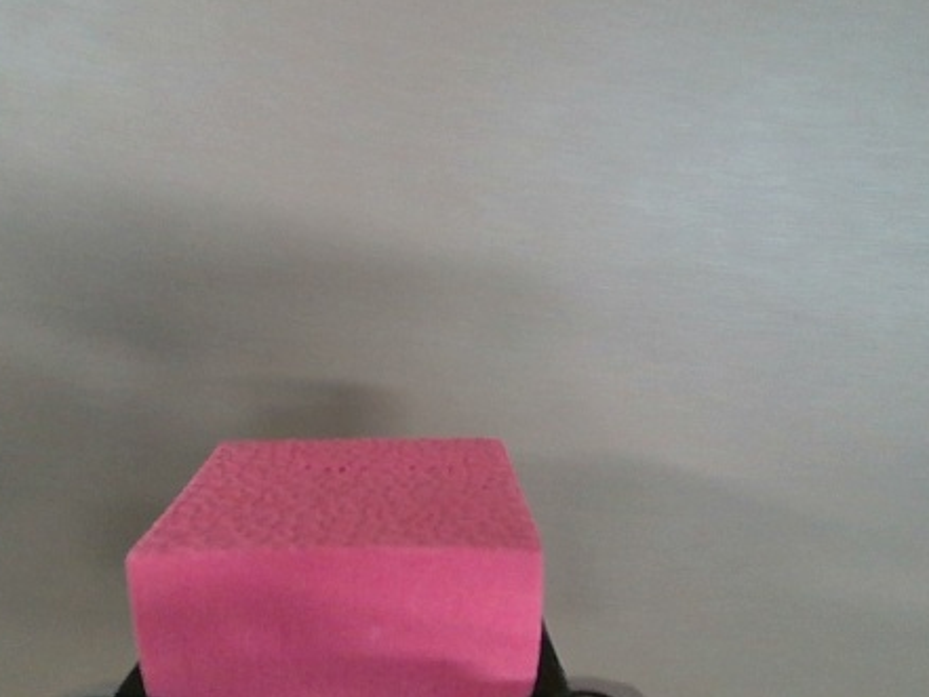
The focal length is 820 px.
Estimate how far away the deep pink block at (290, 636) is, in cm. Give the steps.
Actual size: about 5.8 cm
Edge pixels: (137, 636), (538, 636)
Apparent size = 538 - 137 = 401 px
Distance from the camera = focal length * actual size / apparent size = 820 * 5.8 / 401 = 11.9 cm
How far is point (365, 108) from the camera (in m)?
0.234
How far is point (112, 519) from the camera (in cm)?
25.6
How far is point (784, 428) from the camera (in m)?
0.233
